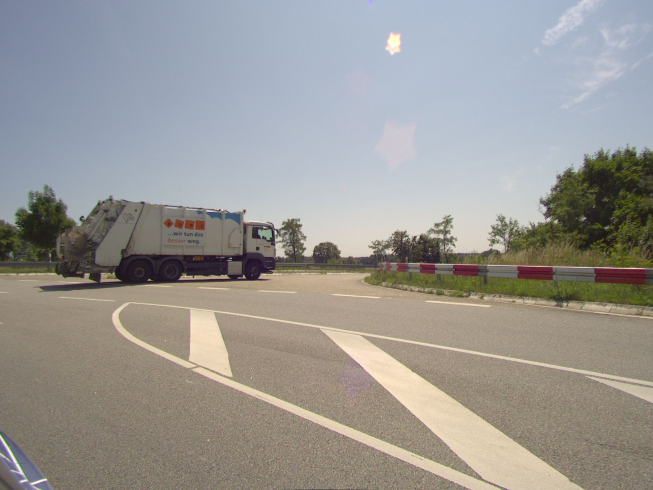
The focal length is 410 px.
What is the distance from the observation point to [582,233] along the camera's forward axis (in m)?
24.8

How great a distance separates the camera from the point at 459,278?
495 inches

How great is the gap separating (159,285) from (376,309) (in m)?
11.5

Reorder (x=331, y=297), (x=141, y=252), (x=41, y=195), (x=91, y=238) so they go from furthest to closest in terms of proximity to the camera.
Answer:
1. (x=41, y=195)
2. (x=141, y=252)
3. (x=91, y=238)
4. (x=331, y=297)

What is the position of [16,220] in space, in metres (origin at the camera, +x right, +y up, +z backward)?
(-26.18, 2.00, -34.44)

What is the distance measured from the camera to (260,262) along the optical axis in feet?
69.6

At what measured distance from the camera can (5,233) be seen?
45819 mm

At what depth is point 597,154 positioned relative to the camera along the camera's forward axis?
94.8 ft

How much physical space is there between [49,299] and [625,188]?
31.0 metres

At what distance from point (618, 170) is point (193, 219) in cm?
2693

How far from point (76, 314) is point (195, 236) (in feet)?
32.2

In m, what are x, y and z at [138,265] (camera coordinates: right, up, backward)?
(-8.05, -0.86, -17.50)

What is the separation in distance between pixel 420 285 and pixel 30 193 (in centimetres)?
3414

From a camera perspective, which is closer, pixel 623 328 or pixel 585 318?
pixel 623 328

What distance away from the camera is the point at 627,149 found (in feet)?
91.7

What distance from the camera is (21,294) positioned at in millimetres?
14418

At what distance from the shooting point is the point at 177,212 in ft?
61.0

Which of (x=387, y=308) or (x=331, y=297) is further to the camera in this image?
(x=331, y=297)

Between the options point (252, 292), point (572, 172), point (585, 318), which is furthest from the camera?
point (572, 172)

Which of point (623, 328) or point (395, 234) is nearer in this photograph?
point (623, 328)

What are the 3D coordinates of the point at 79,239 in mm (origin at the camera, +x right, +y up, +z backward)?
(-9868, 192, -16304)

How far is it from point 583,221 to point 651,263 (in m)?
21.7

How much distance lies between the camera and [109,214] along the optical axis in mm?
16762
